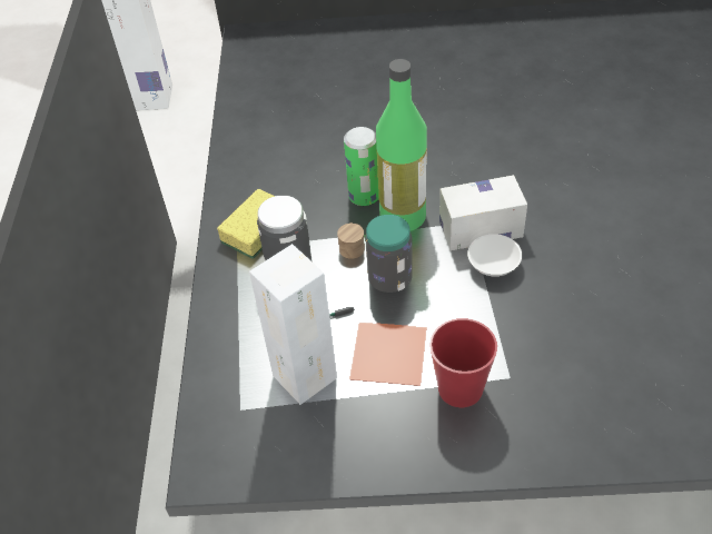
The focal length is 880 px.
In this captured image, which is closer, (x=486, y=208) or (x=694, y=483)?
(x=694, y=483)

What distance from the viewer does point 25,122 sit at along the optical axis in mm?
2739

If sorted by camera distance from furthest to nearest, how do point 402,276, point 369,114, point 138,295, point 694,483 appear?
1. point 138,295
2. point 369,114
3. point 402,276
4. point 694,483

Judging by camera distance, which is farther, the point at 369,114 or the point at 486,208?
the point at 369,114

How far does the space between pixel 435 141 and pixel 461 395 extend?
0.556 meters

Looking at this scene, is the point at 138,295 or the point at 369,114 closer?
the point at 369,114

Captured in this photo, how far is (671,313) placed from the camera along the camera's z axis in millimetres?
1291

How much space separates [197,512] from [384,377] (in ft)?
1.024

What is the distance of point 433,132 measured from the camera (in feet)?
5.182

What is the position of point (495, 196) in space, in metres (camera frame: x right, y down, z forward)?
(0.217, -0.110, 1.360)

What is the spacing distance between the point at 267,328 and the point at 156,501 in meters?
0.901

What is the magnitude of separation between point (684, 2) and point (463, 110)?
0.571m

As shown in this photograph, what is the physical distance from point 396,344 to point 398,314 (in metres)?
0.057

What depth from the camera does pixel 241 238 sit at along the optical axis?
1.386m

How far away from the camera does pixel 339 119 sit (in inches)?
63.68

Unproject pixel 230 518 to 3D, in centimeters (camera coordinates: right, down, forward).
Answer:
(-26.4, 53.1, 184.5)

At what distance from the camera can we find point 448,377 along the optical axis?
3.742 ft

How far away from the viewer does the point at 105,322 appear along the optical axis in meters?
1.711

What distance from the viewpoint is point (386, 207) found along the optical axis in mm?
1396

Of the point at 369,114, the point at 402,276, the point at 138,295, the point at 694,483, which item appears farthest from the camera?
the point at 138,295

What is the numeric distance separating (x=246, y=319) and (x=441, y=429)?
1.128ft

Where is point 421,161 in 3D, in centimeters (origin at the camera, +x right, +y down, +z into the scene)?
(9.8, -15.9, 132.5)

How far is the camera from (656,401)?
1197 millimetres
